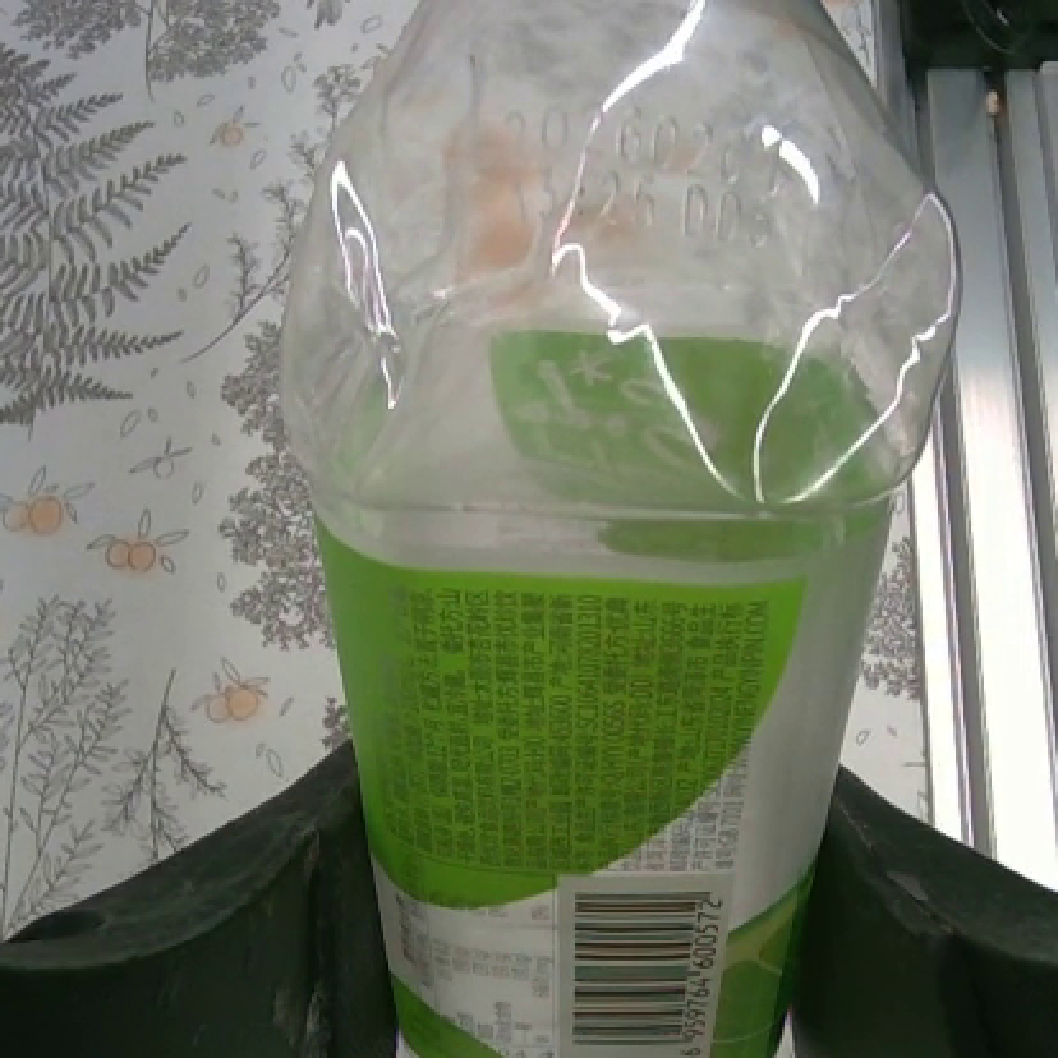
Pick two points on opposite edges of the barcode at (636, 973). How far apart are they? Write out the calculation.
Actual span: about 1.6 cm
Edges: (568, 973), (719, 973)
Span in pixels = 719 - 568 = 151 px
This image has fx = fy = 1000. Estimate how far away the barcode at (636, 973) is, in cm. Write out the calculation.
Depth = focal length * actual span / span in pixels = 1000 * 1.6 / 151 = 10.6 cm
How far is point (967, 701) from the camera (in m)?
0.32
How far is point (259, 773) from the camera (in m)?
0.31
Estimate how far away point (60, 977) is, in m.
0.05
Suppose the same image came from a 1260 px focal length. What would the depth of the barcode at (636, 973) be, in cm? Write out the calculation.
Depth = focal length * actual span / span in pixels = 1260 * 1.6 / 151 = 13.4 cm
